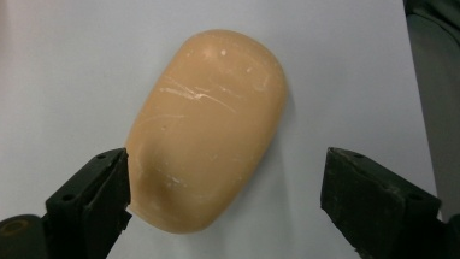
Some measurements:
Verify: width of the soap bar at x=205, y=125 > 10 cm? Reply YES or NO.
NO
